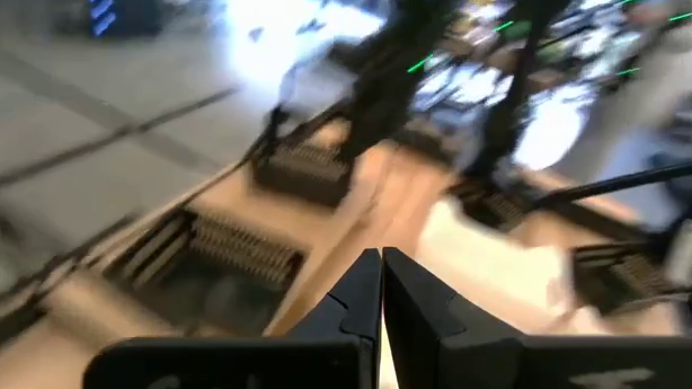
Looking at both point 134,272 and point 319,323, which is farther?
point 134,272

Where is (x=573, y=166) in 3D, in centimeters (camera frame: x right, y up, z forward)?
(135.2, 16.7, 216.0)

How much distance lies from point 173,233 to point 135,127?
2082mm

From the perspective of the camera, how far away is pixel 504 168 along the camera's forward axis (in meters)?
0.777

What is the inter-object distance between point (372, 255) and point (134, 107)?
2.646m

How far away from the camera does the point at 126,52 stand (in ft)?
9.597

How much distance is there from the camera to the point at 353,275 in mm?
85

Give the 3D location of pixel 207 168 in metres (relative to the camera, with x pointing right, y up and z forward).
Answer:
(-0.751, 0.140, 1.985)

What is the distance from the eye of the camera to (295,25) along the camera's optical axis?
436.3 centimetres

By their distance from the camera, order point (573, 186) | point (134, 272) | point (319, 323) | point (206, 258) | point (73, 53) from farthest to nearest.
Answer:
point (73, 53) → point (573, 186) → point (206, 258) → point (134, 272) → point (319, 323)

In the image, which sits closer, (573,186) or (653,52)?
(573,186)

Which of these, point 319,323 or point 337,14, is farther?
point 337,14

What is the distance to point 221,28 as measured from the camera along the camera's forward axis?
12.825 feet

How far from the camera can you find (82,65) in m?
2.591

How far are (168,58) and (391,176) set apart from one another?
296.8 centimetres

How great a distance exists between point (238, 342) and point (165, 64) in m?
3.367

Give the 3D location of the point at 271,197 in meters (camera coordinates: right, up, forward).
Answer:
(-0.111, -0.005, 0.540)

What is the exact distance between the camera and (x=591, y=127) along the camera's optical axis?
6.648 ft

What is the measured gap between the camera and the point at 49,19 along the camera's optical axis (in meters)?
2.798

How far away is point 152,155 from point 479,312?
2.205 metres

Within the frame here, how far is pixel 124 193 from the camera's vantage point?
1.699m

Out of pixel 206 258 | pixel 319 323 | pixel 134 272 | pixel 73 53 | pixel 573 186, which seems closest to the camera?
pixel 319 323

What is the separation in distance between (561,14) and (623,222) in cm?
48.6
